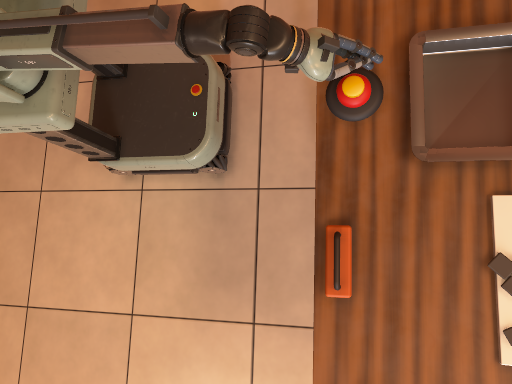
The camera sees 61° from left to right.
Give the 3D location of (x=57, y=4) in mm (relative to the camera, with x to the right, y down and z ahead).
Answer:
(-484, -458, 1056)

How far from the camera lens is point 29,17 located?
80.6 cm

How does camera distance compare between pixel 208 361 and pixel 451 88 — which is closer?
pixel 451 88

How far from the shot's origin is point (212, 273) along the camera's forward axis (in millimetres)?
1820

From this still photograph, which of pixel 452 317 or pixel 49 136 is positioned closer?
pixel 452 317

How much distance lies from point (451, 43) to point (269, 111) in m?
1.081

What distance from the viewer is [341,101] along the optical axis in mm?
894

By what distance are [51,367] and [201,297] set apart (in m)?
0.781

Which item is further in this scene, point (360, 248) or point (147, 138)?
point (147, 138)

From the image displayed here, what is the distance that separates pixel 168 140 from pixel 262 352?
35.95 inches

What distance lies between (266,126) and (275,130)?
4.5cm

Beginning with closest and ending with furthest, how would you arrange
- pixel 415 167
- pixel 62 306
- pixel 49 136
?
pixel 415 167, pixel 49 136, pixel 62 306

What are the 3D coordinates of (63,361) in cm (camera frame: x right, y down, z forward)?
(-85.9, 75.7, 193.1)

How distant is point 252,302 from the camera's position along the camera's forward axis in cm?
175.6

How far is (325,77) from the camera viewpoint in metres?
0.718

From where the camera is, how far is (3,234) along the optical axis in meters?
2.131

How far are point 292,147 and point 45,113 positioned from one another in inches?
40.81

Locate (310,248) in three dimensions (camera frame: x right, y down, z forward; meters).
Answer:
(0.218, 0.226, 1.732)

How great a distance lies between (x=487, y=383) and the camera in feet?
2.517

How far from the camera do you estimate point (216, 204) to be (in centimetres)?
186.7

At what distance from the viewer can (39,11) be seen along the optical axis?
0.799 metres

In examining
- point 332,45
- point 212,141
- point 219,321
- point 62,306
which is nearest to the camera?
point 332,45

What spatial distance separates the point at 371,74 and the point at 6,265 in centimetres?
197.2
